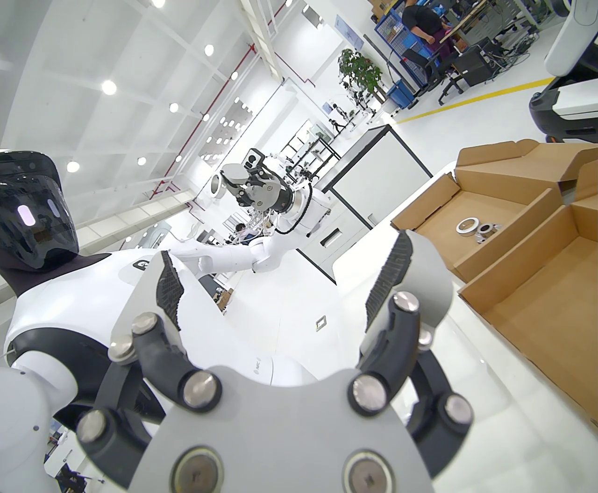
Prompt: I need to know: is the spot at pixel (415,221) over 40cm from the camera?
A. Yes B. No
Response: A. Yes

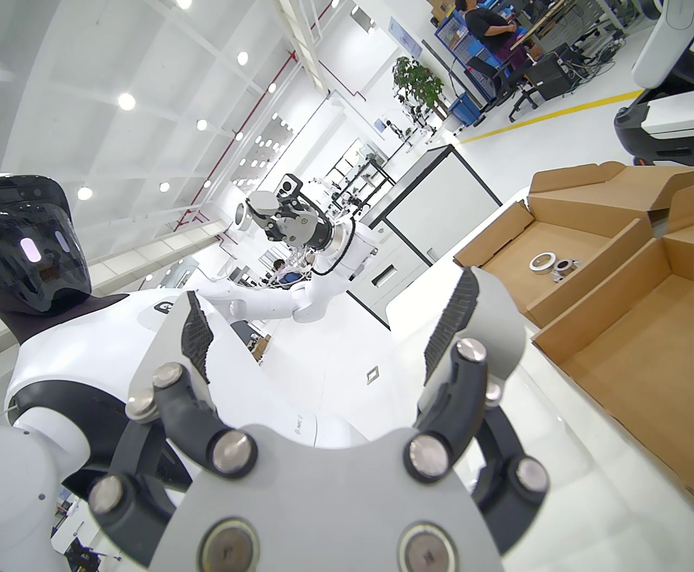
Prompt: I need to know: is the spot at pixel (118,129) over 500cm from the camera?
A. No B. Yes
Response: A. No

